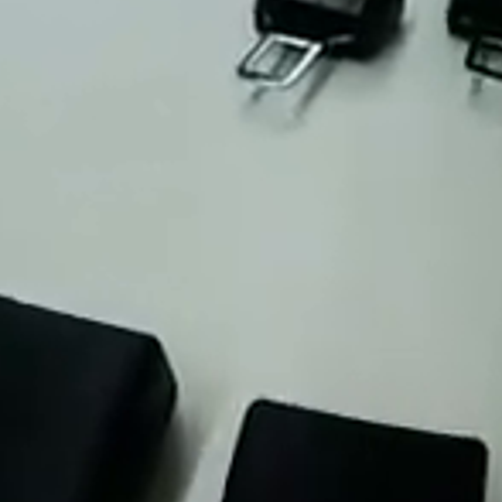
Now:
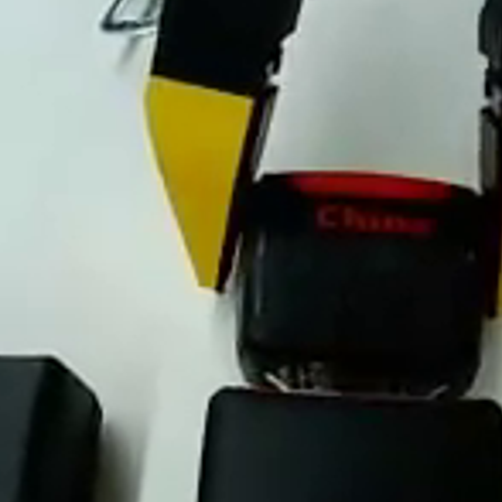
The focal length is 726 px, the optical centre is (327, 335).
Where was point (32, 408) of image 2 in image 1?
[124, 375]
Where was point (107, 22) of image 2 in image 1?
[241, 68]
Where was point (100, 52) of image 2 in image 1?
[232, 91]
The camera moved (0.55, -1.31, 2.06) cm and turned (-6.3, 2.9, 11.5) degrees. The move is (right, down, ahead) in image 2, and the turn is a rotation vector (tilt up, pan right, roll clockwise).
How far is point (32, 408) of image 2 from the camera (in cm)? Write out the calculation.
In image 1: (124, 375)
Lens distortion: too large to triangulate
Depth by eye ~ 12.1 cm
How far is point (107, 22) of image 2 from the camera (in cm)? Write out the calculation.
In image 1: (241, 68)
Lens distortion: too large to triangulate
Depth by eye ~ 20.9 cm
